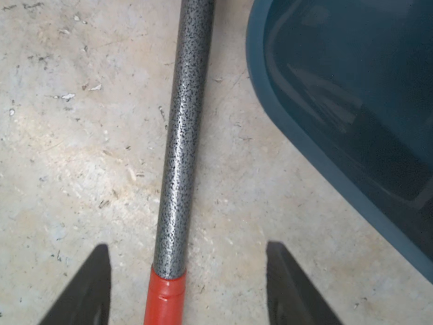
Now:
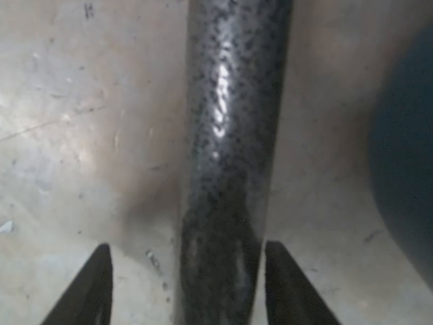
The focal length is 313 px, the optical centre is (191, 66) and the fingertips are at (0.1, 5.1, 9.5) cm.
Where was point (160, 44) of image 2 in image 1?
[173, 9]
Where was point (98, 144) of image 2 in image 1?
[143, 50]
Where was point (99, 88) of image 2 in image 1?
[146, 26]
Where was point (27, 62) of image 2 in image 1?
[119, 13]
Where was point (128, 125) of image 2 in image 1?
[157, 43]
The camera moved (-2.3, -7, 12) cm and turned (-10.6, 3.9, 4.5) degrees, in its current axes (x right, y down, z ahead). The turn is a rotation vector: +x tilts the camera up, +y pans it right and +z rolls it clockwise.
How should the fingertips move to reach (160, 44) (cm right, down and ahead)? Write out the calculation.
Match in image 1: (173, 9)
Lens distortion: small, but non-square pixels can throw off triangulation
Estimated depth ≈ 9.0 cm
Right of the camera = (x - centre x) * depth / focal length = (160 - 191) * 9.0 / 313 = -0.9 cm
Down from the camera = (y - centre y) * depth / focal length = (44 - 66) * 9.0 / 313 = -0.6 cm
Offset = (right, down, depth) - fingertips = (-0.9, -0.6, 9.0) - (0.1, 5.1, 9.5) = (-1.0, -5.7, -0.5) cm
Would closing now pinch that exact spot? no
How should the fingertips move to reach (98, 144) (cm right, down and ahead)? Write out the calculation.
Match in image 1: (143, 50)
Lens distortion: small
With the camera's turn undone = (143, 50) rotated by (10.6, -3.9, -4.5) degrees = (116, -5)
Parallax in y = -5 - 144 = -149 px
Pixels from centre = -5 - 66 = -71 px
Depth = (focal length * move down - pixels from centre * move ahead) / parallax = (313 * (-7) - (-71) * 12) / (-149) = (-2191 - (-852)) / (-149) = -1339 / (-149) = 9.0 cm
Right of the camera = (x - centre x) * depth / focal length = (98 - 191) * 9.0 / 313 = -2.7 cm
Down from the camera = (y - centre y) * depth / focal length = (144 - 66) * 9.0 / 313 = 2.2 cm
Offset = (right, down, depth) - fingertips = (-2.7, 2.2, 9.0) - (0.1, 5.1, 9.5) = (-2.8, -2.9, -0.5) cm
Would closing now pinch that exact spot? no
